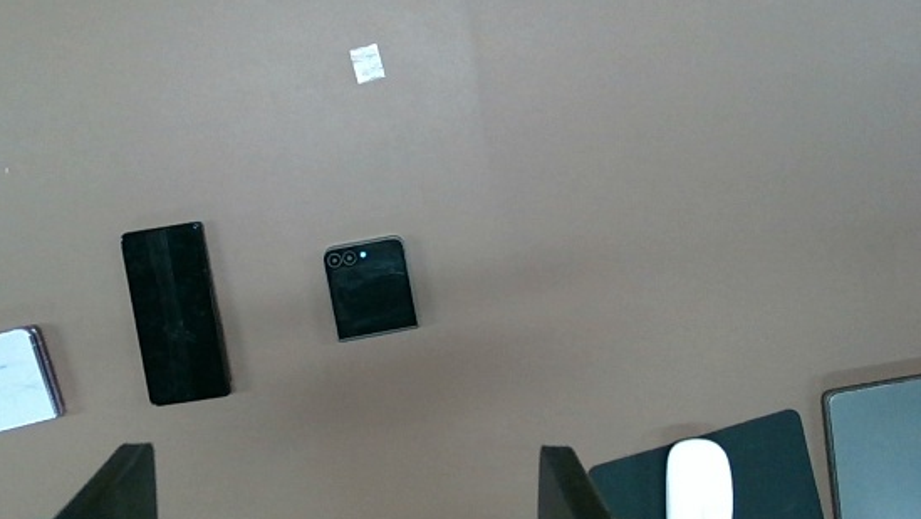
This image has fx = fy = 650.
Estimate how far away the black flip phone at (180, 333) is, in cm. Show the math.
Physical size ≈ 15.6 cm
Opposite edges: (161, 228), (192, 400)
Size in pixels = √((192 - 161)² + (400 - 228)²) = 175 px
Distance = focal length × physical size / size in pixels = 650 × 15.6 / 175 = 57.9 cm
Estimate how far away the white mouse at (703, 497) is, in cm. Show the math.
Physical size ≈ 5.9 cm
Opposite edges: (666, 497), (732, 497)
Size in pixels = 732 - 666 = 66 px
Distance = focal length × physical size / size in pixels = 650 × 5.9 / 66 = 58.1 cm
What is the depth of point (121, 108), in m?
0.563
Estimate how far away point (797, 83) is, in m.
0.573
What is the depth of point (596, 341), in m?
0.593
